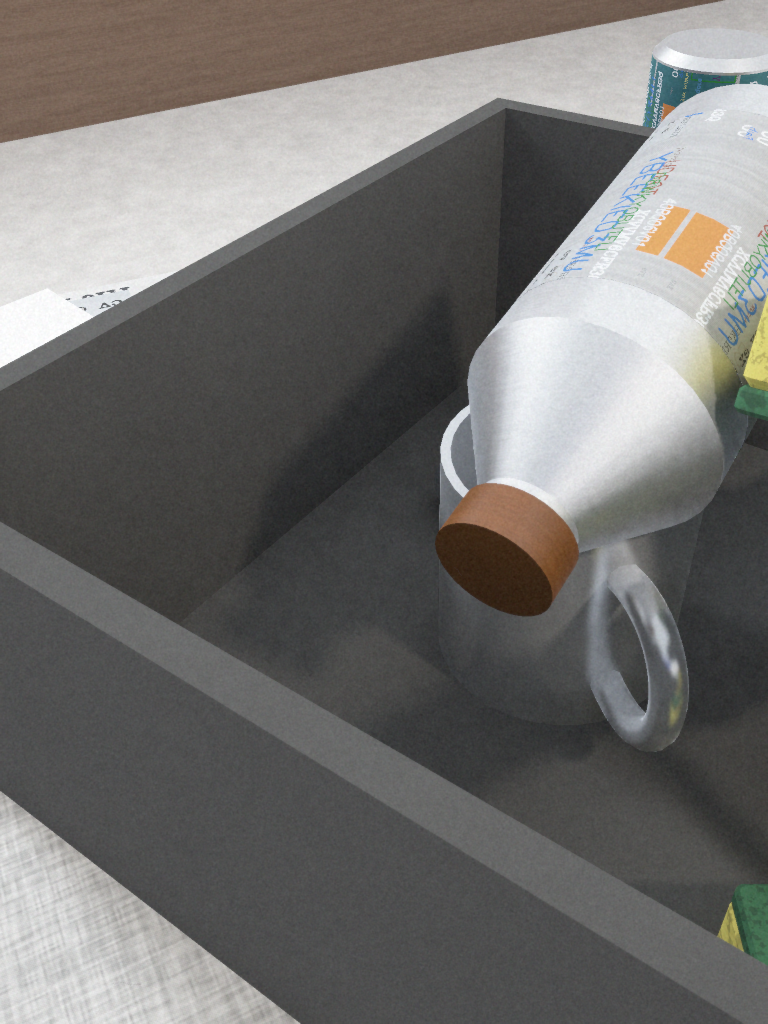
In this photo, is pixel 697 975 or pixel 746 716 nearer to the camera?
pixel 697 975

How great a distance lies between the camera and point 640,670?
30.6 centimetres

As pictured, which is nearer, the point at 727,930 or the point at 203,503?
the point at 727,930

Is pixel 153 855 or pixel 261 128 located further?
pixel 261 128

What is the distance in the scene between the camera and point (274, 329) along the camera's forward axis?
0.335 metres

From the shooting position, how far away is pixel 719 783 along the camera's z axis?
11.62 inches

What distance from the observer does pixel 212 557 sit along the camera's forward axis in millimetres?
353

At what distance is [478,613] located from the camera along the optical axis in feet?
0.979

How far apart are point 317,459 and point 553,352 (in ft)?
0.564

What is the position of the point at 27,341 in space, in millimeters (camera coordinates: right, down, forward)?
(-133, -63, 373)

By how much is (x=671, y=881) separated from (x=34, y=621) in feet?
0.594

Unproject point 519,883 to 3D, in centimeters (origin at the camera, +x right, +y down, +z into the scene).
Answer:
(2.0, 5.4, 14.7)

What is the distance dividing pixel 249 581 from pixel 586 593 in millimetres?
139

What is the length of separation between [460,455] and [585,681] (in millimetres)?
79

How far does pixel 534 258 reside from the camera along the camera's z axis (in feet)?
1.429

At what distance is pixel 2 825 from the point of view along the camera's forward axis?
294 millimetres

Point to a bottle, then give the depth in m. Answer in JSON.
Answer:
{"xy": [621, 361], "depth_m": 0.221}

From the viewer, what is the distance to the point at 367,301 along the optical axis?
374mm
